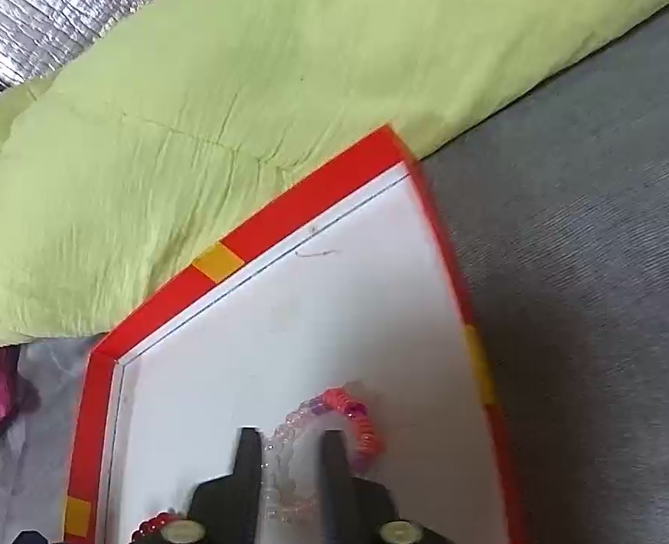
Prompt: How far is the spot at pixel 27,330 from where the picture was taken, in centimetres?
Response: 33.2 centimetres

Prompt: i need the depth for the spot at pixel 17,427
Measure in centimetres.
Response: 48.9 centimetres

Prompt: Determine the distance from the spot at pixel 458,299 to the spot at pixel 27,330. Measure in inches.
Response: 13.8 inches

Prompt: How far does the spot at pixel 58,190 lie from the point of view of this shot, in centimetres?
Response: 27.1 centimetres

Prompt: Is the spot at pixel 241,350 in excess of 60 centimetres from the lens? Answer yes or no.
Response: No

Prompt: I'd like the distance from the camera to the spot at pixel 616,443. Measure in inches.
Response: 4.4 inches

